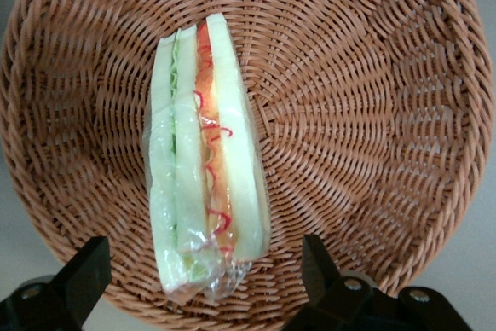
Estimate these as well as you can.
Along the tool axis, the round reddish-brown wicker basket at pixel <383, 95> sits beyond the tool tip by 8 centimeters.
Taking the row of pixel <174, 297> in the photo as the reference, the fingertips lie above it.
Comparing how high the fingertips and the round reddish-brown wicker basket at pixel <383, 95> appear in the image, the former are lower.
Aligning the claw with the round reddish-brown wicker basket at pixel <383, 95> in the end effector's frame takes 11 centimeters right and 7 centimeters up.
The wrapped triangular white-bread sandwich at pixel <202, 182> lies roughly 4 centimeters from the fingertips.
